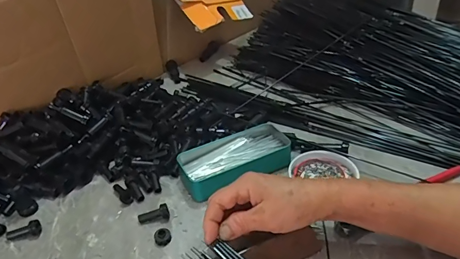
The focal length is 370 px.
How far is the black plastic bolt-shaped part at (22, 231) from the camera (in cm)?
45.1
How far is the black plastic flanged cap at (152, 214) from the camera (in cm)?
45.8
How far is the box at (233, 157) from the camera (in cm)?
51.5
